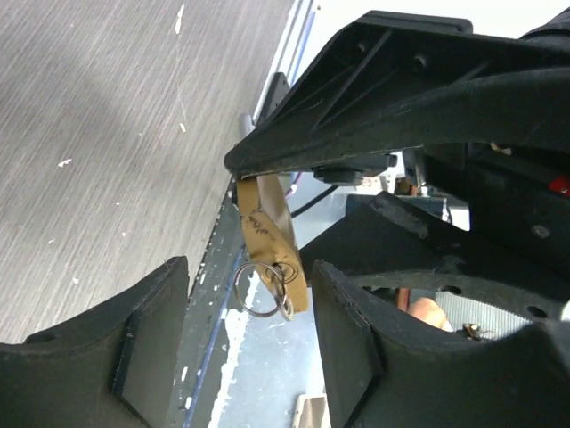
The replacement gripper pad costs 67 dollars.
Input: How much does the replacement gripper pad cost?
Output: The replacement gripper pad costs 67 dollars.
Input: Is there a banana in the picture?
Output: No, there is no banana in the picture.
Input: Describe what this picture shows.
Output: Black robot grippers are close together beside a grey, wood-grained surface, with a tan piece and a thin metal ring between them.
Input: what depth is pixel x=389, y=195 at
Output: 0.21 m or so.
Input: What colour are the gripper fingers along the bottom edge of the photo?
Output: Black
